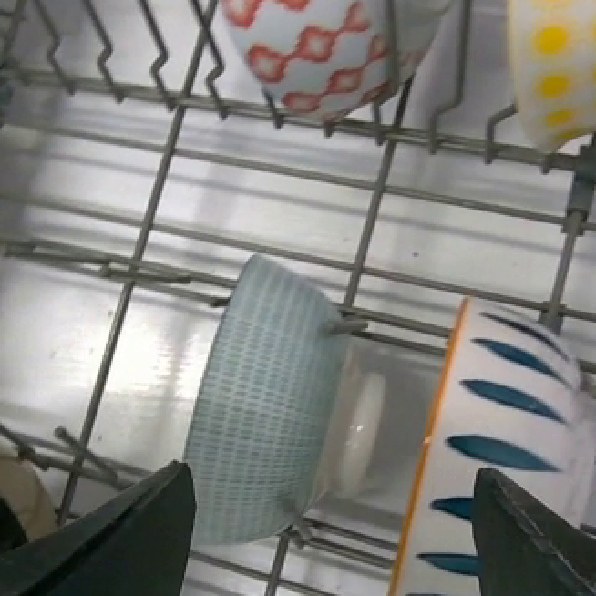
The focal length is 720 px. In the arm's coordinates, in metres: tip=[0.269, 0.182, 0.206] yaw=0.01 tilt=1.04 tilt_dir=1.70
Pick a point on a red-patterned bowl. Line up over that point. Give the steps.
Red-patterned bowl: at (303, 35)
Where the gripper would land: (432, 496)
Gap right in the image ≈ -0.033 m
Gap up in the image ≈ 0.167 m
Image right, in the arm's axes = (cos(yaw), sin(yaw)) = (cos(0.01), sin(0.01)) = (1.000, 0.010)
Image up, in the arm's axes = (-sin(yaw), cos(yaw)) = (-0.010, 1.000)
Move = gap right * image right + gap up * image up = -0.033 * (1.000, 0.010) + 0.167 * (-0.010, 1.000) = (-0.035, 0.167) m
Target = tip + move = (0.269, 0.182) + (-0.035, 0.167) = (0.234, 0.349) m
Distance to move = sqrt((-0.035)^2 + 0.167^2) = 0.171 m
Lined up to begin with (within 0.02 m)? 0.171 >= 0.02, so no
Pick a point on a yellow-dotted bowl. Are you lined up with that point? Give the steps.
Yellow-dotted bowl: at (585, 35)
Where the gripper would land: (432, 496)
Gap right in the image ≈ 0.065 m
Gap up in the image ≈ 0.144 m
Image right, in the arm's axes = (cos(yaw), sin(yaw)) = (cos(0.01), sin(0.01)) = (1.000, 0.010)
Image up, in the arm's axes = (-sin(yaw), cos(yaw)) = (-0.010, 1.000)
Move = gap right * image right + gap up * image up = 0.065 * (1.000, 0.010) + 0.144 * (-0.010, 1.000) = (0.064, 0.145) m
Target = tip + move = (0.269, 0.182) + (0.064, 0.145) = (0.333, 0.327) m
Distance to move = sqrt(0.064^2 + 0.145^2) = 0.158 m
Lined up (within 0.02 m)? 0.158 >= 0.02, so no
